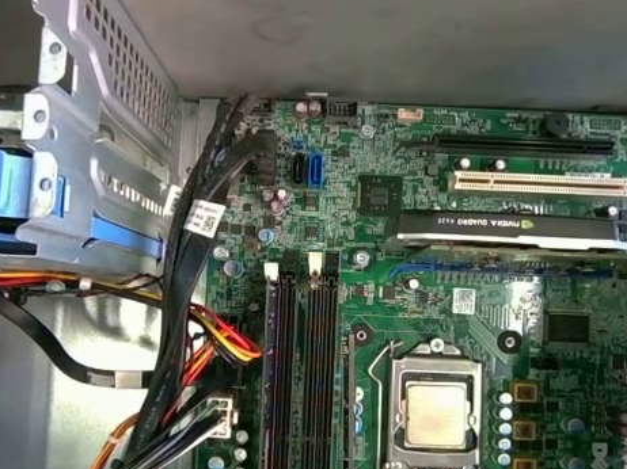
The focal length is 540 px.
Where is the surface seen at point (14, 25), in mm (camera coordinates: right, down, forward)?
(-119, -83, 214)

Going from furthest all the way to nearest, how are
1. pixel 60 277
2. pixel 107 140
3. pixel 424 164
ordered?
pixel 424 164
pixel 60 277
pixel 107 140

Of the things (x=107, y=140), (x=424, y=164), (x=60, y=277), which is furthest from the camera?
(x=424, y=164)

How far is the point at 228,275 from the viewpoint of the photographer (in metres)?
0.27

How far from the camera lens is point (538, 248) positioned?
206mm

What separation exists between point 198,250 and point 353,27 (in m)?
0.10

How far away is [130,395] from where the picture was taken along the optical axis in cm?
28.4

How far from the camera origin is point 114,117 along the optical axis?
194 millimetres

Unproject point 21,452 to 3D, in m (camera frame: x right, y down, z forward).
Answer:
(-0.159, 0.118, 0.280)

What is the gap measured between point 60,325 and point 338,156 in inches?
6.95

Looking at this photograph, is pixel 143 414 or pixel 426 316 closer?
pixel 143 414

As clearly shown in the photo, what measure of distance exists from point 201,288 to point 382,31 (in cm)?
14.7

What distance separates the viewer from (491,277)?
273mm

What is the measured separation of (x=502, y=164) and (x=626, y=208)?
0.07 meters

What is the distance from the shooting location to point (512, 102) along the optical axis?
0.917 feet

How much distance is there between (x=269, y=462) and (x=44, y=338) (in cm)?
12.2

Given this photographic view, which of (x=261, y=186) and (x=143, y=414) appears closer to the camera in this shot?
(x=143, y=414)

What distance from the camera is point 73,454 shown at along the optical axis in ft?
0.92

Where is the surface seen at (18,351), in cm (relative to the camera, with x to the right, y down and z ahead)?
(-16.2, 6.4, 28.7)

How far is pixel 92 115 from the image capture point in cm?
17.1

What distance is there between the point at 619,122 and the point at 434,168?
0.327ft

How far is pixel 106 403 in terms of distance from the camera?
0.28 metres

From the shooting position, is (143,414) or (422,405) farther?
(422,405)
